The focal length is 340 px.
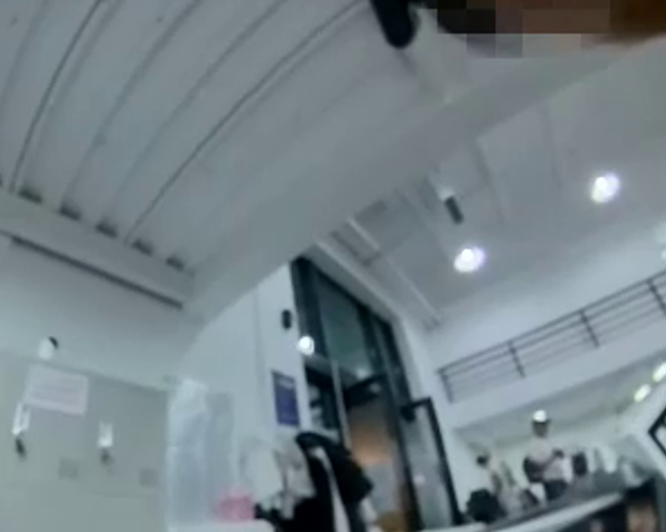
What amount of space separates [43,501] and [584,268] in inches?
329.09

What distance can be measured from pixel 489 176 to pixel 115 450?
6300mm

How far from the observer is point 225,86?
149.8 cm

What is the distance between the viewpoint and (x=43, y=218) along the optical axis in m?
1.55

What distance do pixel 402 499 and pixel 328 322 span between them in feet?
8.71

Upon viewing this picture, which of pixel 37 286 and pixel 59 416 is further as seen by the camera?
pixel 37 286

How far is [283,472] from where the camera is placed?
1.63 m

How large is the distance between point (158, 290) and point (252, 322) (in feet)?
3.01

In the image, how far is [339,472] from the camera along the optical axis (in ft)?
6.28

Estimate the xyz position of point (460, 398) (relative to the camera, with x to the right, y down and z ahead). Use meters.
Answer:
(2.689, 2.563, 6.400)

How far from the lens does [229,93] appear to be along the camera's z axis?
4.996ft

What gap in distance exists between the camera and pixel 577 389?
5460 mm

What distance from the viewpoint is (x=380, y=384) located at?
3.56 m

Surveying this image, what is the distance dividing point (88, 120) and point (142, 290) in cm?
105.6

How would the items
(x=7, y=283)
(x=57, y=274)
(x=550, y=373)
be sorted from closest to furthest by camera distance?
(x=7, y=283)
(x=57, y=274)
(x=550, y=373)

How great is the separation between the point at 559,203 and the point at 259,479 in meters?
7.31

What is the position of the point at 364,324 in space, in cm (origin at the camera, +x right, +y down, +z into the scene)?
(56.7, 101.0, 596.4)

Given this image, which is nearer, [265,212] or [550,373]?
[265,212]

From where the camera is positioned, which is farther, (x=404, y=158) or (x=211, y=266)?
(x=211, y=266)

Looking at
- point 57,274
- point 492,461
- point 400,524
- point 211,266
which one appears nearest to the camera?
point 57,274

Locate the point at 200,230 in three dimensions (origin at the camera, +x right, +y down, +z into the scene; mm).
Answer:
(-799, -247, 2033)

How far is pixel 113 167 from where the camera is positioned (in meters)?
1.60

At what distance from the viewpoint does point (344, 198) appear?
177.3 centimetres
